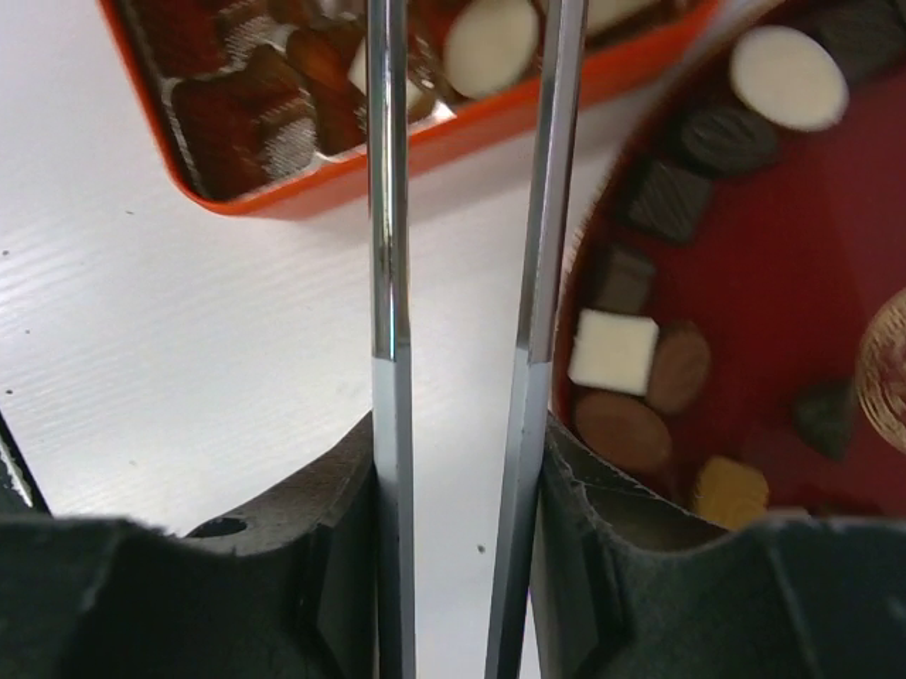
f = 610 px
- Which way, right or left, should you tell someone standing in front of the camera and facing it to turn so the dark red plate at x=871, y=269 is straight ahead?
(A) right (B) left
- B
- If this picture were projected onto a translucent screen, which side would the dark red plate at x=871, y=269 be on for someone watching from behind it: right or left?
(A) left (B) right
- A
